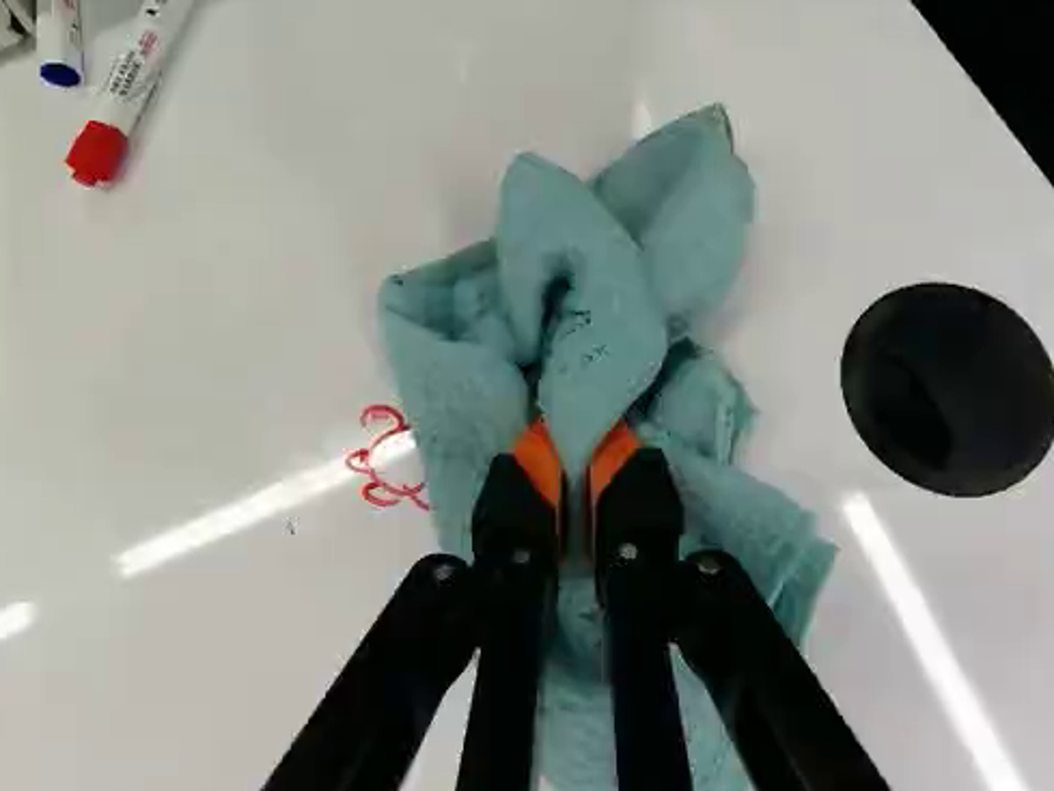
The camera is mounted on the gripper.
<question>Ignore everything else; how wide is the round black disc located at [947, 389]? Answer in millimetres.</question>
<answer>Roughly 91 millimetres.</answer>
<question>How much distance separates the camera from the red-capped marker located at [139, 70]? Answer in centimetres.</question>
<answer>Roughly 25.0 centimetres.</answer>
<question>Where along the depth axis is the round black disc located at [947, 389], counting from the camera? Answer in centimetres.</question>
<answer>Roughly 21.5 centimetres.</answer>
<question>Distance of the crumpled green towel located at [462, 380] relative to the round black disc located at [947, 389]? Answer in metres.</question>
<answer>Roughly 0.199 metres.</answer>
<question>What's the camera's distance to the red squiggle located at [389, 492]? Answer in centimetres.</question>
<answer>Roughly 21.5 centimetres.</answer>
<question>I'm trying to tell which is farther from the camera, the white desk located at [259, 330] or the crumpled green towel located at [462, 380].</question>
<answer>The white desk.</answer>
